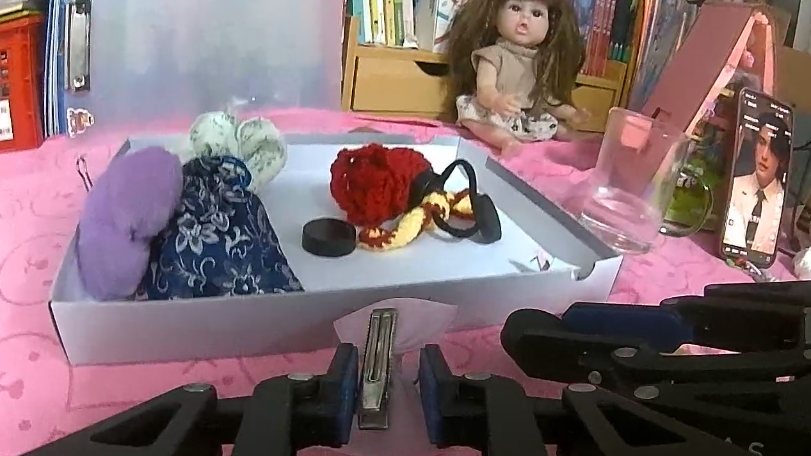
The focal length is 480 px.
If the two objects switched spots, which would shift left in the camera's view, the purple pouch at column 128, row 221 or the black disc? -> The black disc.
If the purple pouch at column 128, row 221 and the black disc traded places, would the purple pouch at column 128, row 221 end up to the right or left of the black disc? -> Right.
For which would a laser rangefinder at the camera measure a longer light flight time: the doll or the green-white pouch at column 246, row 141? -> The doll.
If I'm facing the camera, should I look to my left or right of the blue floral pouch at column 221, row 240 to find the doll? -> Left.
In the camera image, which way should you move to go from the hair clip toward the phone, right or left? -> Right.
In a depth image where larger numbers mean farther from the camera, which would have the smaller value, the hair clip or the doll? -> The hair clip.
